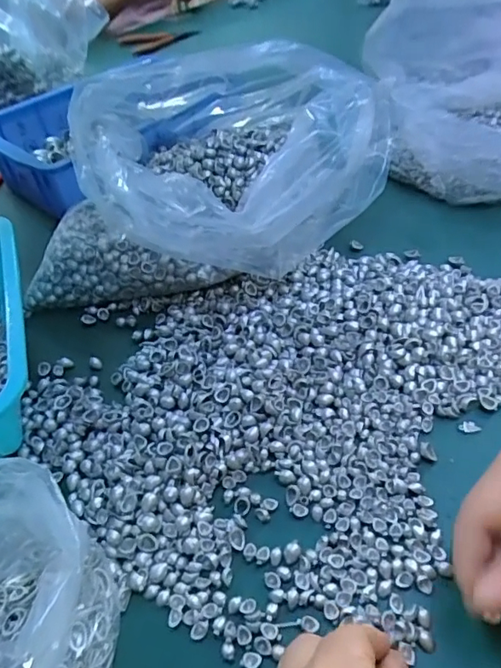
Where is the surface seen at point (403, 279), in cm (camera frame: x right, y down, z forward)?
(13.3, -4.7, 45.2)

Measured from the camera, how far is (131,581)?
0.990 feet

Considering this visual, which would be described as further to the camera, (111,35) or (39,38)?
(111,35)

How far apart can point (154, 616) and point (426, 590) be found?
152 mm

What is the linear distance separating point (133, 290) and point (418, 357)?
10.18 inches

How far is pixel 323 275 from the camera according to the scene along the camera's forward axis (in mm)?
469

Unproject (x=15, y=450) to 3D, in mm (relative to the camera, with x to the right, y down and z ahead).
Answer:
(-169, 84, 374)

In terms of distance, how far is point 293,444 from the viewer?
359mm

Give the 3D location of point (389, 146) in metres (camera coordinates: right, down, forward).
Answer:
(0.164, -0.221, 0.610)

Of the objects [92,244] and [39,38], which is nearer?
[92,244]

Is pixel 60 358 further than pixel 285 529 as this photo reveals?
Yes

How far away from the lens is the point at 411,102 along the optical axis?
55.5 centimetres

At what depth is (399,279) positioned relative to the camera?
44.9 cm

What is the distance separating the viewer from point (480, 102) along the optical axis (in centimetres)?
55.7

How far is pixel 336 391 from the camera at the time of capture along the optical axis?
0.387 meters

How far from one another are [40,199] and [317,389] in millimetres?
445

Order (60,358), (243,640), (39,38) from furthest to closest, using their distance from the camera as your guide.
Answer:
(39,38)
(60,358)
(243,640)

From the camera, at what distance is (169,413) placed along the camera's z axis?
0.380 m

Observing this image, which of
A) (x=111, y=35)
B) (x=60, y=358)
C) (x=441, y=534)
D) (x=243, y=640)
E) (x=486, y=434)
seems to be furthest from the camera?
(x=111, y=35)

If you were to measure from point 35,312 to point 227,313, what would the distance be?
0.625ft

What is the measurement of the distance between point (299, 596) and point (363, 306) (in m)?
0.224

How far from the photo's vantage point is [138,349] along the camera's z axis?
0.447 metres

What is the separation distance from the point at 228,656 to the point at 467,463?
188 millimetres
